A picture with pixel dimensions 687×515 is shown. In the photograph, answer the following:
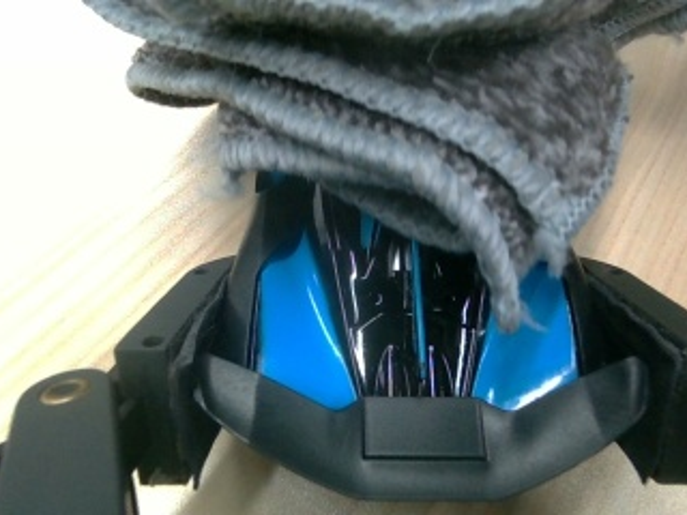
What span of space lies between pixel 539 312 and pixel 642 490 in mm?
51

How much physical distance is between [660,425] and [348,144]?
57 millimetres

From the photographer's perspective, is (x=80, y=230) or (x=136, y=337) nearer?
(x=136, y=337)

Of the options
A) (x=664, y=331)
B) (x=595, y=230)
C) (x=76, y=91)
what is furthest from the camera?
(x=76, y=91)

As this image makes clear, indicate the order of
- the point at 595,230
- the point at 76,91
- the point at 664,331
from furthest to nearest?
1. the point at 76,91
2. the point at 595,230
3. the point at 664,331

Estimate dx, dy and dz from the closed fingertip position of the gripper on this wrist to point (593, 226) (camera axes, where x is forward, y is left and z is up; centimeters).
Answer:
(0.9, -5.4, 1.6)

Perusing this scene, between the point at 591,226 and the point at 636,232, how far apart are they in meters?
0.01

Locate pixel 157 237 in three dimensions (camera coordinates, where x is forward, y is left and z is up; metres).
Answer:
(0.123, 0.048, 0.005)

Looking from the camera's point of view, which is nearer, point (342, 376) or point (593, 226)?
point (342, 376)

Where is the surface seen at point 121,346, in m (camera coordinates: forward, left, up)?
(0.065, 0.030, -0.012)

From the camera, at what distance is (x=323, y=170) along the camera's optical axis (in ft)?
0.22

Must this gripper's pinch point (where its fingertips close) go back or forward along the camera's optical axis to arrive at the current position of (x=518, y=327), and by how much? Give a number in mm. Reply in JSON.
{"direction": "back", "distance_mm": 44}

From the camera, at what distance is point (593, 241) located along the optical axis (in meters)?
0.12

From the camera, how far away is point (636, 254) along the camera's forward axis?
0.386 ft

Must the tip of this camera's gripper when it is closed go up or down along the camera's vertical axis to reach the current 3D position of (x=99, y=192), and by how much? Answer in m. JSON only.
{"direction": "up", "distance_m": 0.026}

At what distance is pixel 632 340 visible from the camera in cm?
6.8

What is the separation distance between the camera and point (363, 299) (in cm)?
7.2

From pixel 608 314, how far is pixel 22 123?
16.6 cm

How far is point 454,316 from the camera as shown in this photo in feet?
0.23

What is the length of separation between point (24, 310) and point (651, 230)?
0.16 meters

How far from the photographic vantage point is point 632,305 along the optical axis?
0.231ft

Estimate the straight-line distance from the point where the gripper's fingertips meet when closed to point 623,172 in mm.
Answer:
77

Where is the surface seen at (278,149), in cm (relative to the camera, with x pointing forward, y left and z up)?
(7.0, 1.0, 1.6)

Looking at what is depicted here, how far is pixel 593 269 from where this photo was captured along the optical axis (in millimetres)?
84

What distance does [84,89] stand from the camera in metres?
0.15
